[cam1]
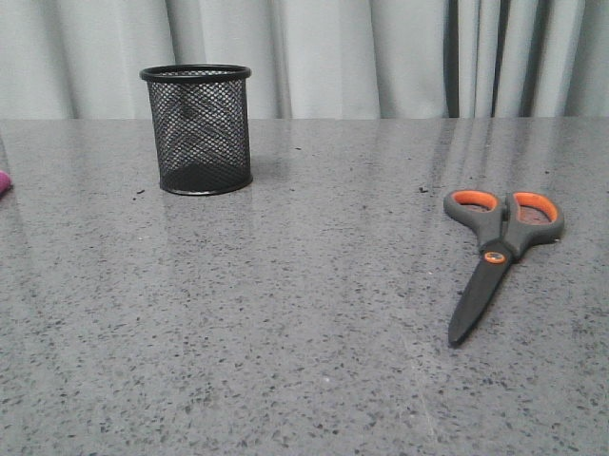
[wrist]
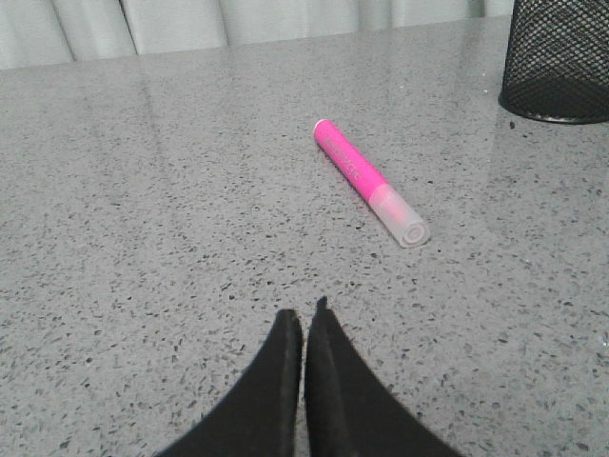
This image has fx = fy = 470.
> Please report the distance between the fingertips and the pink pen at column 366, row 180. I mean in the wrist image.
~14 cm
